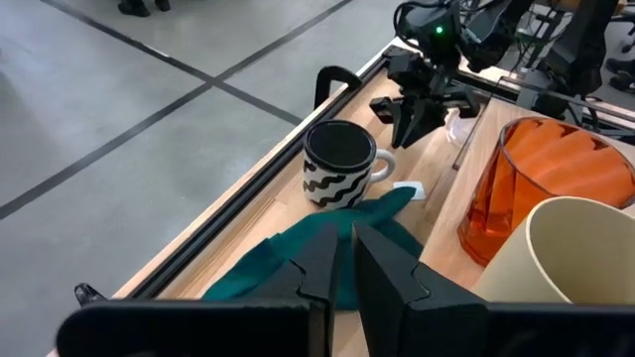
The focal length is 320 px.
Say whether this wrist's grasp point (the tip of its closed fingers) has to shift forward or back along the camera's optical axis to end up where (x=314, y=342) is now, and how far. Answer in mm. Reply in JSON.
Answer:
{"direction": "back", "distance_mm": 71}

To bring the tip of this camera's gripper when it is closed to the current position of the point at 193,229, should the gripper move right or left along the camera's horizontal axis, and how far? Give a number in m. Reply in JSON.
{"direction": "left", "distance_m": 0.182}

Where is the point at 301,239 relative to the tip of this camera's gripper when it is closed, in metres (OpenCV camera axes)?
(-0.033, 0.052, 0.283)

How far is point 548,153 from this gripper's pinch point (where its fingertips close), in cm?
22.9

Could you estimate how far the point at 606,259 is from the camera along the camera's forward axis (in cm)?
16.8

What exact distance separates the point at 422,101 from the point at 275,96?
1739 mm

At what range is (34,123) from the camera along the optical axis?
5.977ft

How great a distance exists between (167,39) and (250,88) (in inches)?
38.06

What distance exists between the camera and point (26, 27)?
2.49m

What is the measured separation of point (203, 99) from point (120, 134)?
523 mm

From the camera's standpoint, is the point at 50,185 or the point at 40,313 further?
the point at 50,185

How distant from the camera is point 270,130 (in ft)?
6.22

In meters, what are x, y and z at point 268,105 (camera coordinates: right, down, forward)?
(-0.325, -0.481, 2.045)

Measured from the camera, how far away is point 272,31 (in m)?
2.71

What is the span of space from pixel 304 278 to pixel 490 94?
2.529 feet

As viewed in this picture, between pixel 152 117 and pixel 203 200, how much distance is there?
0.75 metres

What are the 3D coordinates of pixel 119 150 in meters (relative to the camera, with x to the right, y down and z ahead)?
(-1.082, -0.168, 1.726)

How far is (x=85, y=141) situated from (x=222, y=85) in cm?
86.2

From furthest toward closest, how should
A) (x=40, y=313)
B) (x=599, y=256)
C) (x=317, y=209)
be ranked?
(x=40, y=313) → (x=317, y=209) → (x=599, y=256)

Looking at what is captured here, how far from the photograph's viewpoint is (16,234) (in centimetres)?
137.0

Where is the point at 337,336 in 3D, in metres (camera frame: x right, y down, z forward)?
(0.021, 0.179, 0.369)

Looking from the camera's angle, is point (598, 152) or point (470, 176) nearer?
point (598, 152)

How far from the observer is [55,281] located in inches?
49.07

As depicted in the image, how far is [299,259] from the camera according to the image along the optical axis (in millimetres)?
76

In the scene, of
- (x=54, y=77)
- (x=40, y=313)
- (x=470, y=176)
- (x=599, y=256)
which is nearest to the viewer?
(x=599, y=256)

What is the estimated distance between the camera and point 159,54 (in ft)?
7.79
